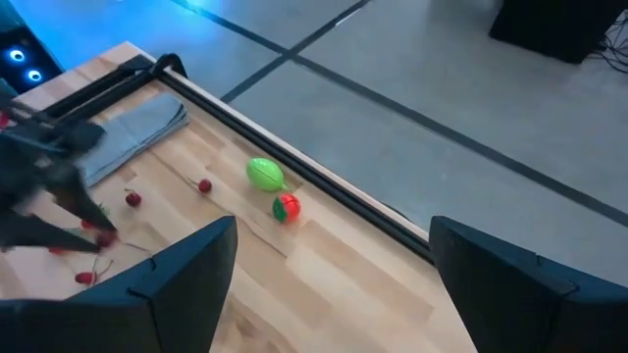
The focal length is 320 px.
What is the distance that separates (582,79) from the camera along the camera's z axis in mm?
2011

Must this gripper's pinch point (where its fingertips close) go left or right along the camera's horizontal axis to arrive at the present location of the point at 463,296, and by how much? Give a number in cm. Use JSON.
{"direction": "right", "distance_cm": 3.2}

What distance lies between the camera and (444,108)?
6.183ft

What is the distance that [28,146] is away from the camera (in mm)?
258

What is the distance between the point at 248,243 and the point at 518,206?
1470 millimetres

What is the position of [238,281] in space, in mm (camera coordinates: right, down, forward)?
(-108, 157, 469)

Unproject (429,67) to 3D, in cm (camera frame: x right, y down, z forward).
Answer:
(77.0, -71.0, 210.3)

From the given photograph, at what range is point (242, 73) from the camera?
6.857 feet

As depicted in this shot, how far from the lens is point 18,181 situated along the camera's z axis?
0.929 feet

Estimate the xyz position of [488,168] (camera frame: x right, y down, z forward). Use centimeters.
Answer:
(90.0, -3.4, 163.1)

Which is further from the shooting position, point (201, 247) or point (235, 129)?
point (235, 129)

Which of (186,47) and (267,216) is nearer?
(267,216)

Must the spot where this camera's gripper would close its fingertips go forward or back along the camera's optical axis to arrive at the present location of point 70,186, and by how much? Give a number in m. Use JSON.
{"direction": "forward", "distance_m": 0.206}

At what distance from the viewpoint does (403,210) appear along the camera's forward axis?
1.485 metres

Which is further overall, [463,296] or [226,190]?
[226,190]

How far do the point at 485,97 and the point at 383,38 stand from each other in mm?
824

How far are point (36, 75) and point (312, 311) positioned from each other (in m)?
1.997

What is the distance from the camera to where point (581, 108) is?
6.149 feet

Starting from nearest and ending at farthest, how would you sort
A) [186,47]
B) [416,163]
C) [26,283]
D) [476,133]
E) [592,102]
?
[26,283] → [416,163] → [476,133] → [592,102] → [186,47]

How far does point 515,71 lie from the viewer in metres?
2.070

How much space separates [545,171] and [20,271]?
199.7 centimetres

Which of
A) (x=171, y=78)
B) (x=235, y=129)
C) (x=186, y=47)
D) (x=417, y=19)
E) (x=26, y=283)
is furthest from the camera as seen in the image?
(x=417, y=19)

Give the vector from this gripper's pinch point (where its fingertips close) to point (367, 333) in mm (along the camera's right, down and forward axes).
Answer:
(63, 195, 319)

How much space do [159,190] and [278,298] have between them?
0.285 meters

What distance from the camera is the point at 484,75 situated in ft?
6.725

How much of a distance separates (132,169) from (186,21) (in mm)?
2305

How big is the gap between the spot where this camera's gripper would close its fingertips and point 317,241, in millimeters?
404
